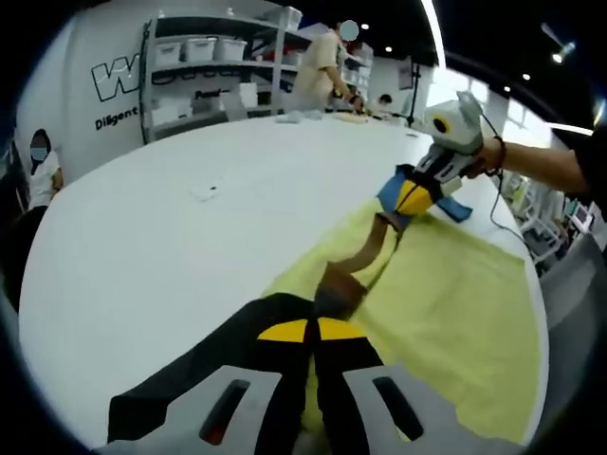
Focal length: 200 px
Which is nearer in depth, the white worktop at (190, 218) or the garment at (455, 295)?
the garment
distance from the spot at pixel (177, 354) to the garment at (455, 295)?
26.2 cm
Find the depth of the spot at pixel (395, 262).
19.7 cm
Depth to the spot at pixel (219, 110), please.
168.7 cm
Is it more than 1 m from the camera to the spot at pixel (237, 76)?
yes
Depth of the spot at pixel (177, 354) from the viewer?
10.3 cm
